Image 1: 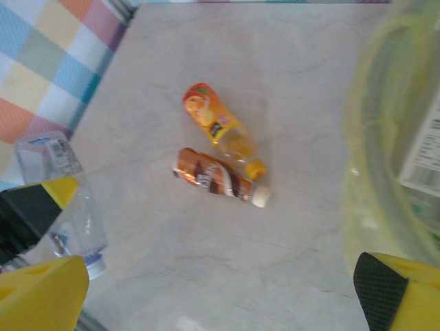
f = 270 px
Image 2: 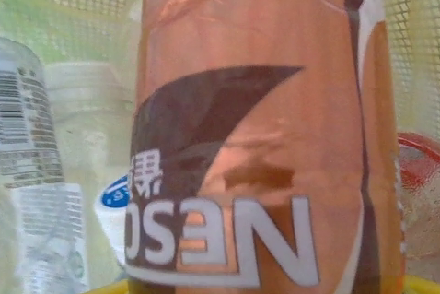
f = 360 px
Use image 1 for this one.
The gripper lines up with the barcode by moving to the right.
